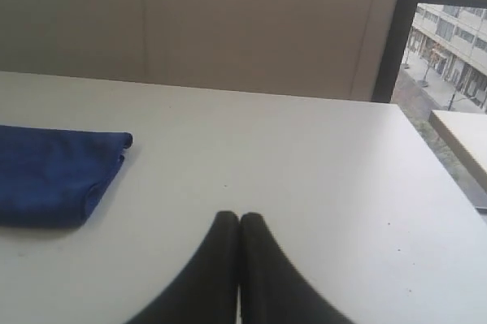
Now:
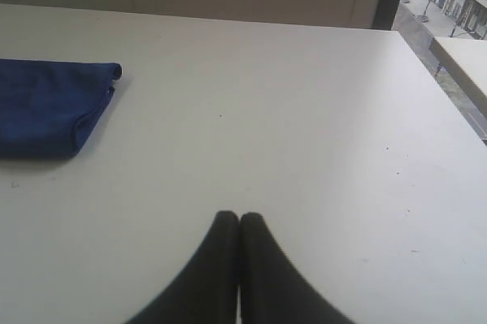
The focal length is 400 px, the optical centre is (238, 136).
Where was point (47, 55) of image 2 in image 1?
[62, 122]
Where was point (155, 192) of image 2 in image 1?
[159, 264]
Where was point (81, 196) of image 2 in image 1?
[86, 268]
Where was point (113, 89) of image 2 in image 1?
[123, 158]
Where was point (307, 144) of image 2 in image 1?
[309, 216]
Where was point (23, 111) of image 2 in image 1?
[36, 179]
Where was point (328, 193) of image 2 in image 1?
[329, 270]
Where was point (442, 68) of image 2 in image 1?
[441, 139]
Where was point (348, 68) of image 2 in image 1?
[349, 139]
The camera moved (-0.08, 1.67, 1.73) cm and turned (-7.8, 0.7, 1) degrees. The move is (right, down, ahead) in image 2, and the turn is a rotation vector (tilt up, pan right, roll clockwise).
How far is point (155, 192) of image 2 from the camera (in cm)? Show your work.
Same point in image 1: (159, 264)
Lens distortion: small
Without the rotation = (159, 264) rotated by (7.8, -0.7, -1) degrees = (158, 208)
Parallax in y = 208 - 192 = 16 px
Pixels from centre = 208 - 136 = 72 px
Depth = (focal length * move down - pixels from centre * move ahead) / parallax = (400 * 1.67 - 72 * 1.73) / 16 = (668 - 124.56) / 16 = 543.44 / 16 = 34.0 cm
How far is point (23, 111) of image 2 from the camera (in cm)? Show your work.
Same point in image 1: (36, 179)
Lens distortion: small
Without the rotation = (36, 179) rotated by (7.8, -0.7, -1) degrees = (31, 128)
Parallax in y = 128 - 111 = 17 px
Pixels from centre = 128 - 136 = -8 px
Depth = (focal length * move down - pixels from centre * move ahead) / parallax = (400 * 1.67 - (-8) * 1.73) / 17 = (668 - (-13.84)) / 17 = 681.84 / 17 = 40.1 cm
